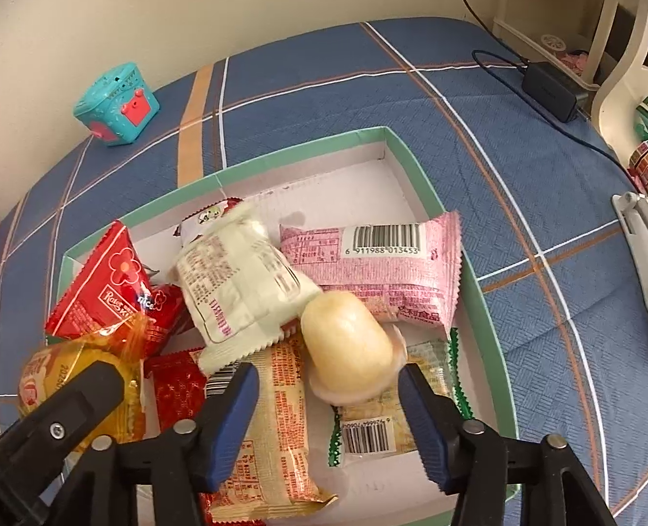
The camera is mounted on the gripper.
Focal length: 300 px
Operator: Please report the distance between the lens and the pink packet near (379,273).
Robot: 131 mm
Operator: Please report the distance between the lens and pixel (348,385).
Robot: 122 mm
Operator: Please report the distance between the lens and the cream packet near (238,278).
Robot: 132 mm
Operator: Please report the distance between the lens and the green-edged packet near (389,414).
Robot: 122 mm
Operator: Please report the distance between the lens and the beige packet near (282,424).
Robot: 114 mm
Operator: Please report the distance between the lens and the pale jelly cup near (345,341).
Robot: 116 mm
